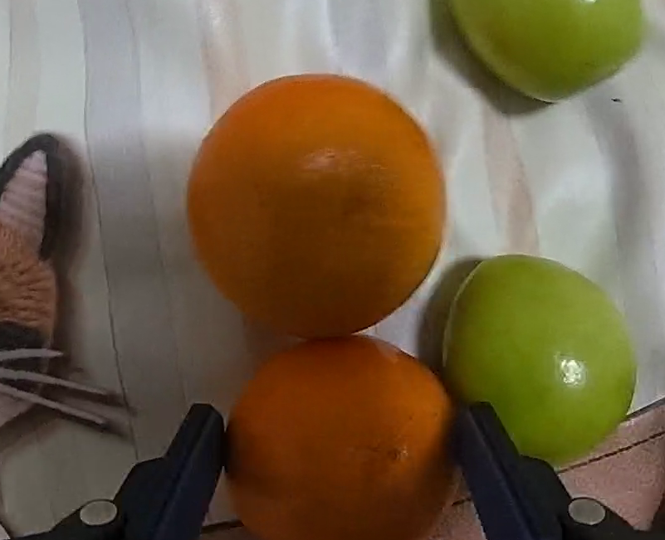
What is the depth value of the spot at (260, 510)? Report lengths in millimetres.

101

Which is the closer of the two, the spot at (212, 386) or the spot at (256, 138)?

spot at (256, 138)

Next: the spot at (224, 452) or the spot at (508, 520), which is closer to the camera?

spot at (508, 520)

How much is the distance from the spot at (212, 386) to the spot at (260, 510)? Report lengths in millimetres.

40

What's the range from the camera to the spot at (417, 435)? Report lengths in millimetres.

99

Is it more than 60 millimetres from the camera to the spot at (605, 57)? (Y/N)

Y

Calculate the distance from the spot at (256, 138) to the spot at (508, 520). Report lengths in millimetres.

85

